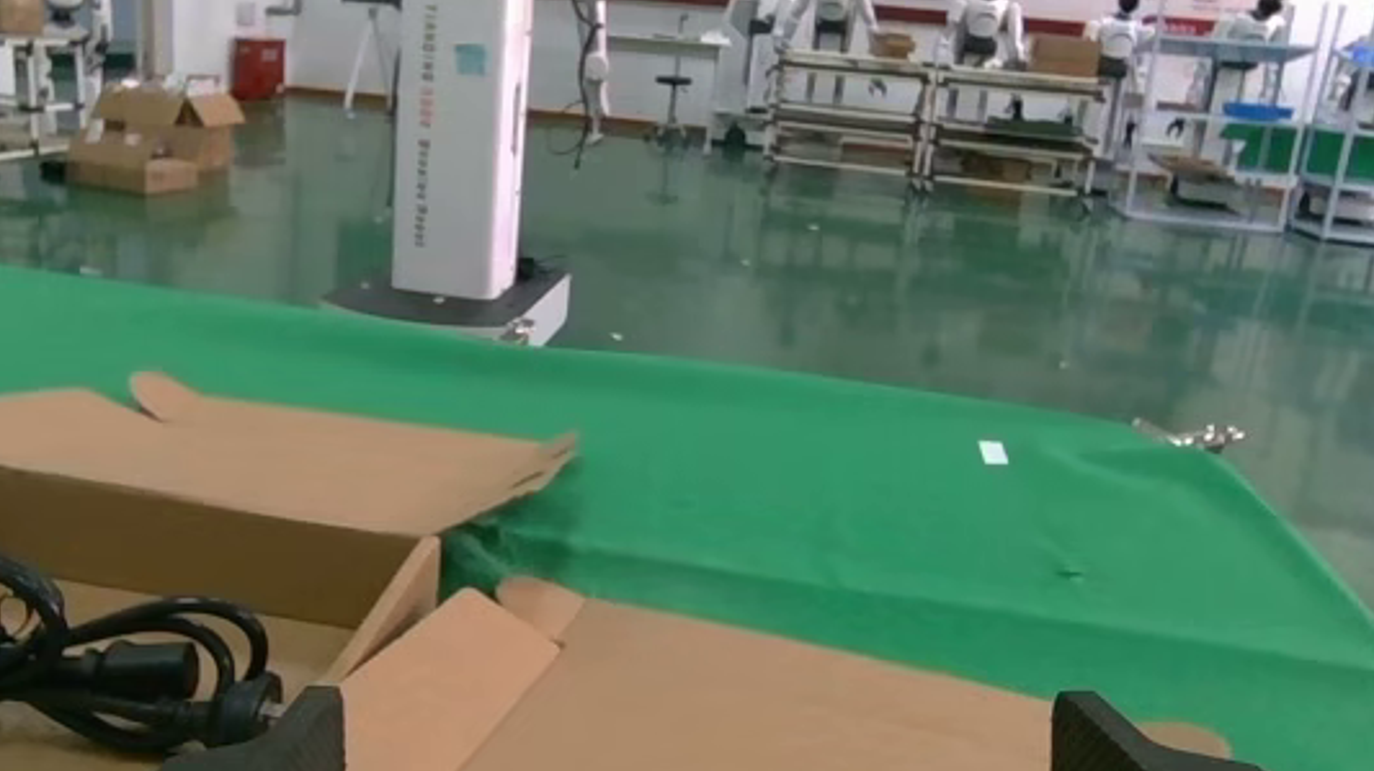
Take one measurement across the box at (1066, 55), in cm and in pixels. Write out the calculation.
Actual span ≈ 36.3 cm
Edge pixels: (1031, 51), (1095, 59)
Span in pixels = √((1095 − 1031)² + (59 − 51)²) = 64 px
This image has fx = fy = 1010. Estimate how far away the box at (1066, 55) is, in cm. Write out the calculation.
Distance from the camera = focal length × actual span ÷ span in pixels = 1010 × 36.3 ÷ 64 = 572.9 cm
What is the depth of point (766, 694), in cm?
42.8
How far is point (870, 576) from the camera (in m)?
0.537
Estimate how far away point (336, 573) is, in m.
0.460
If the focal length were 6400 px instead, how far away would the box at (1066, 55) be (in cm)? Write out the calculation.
Distance from the camera = focal length × actual span ÷ span in pixels = 6400 × 36.3 ÷ 64 = 3630.0 cm
